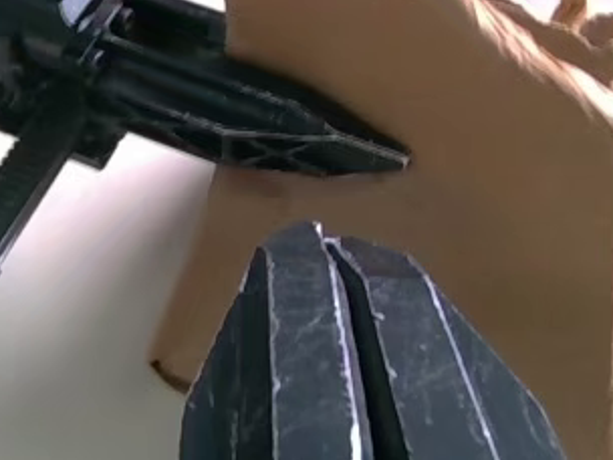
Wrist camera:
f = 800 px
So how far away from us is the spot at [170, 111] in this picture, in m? 0.177 metres
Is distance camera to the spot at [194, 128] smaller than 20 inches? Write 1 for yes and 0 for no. 1
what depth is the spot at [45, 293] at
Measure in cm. 21.9 centimetres
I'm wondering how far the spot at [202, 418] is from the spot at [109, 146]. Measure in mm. 134 millimetres
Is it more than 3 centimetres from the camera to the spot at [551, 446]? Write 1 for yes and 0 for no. 1
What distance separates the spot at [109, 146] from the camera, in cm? 18.9 centimetres
